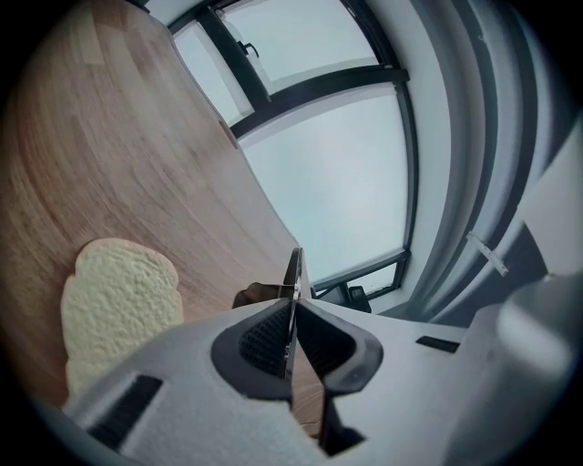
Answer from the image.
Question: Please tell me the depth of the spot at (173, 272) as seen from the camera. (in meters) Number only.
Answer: 0.108

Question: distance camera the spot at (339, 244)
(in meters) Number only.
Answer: 1.274

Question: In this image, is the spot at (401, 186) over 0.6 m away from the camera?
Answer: Yes

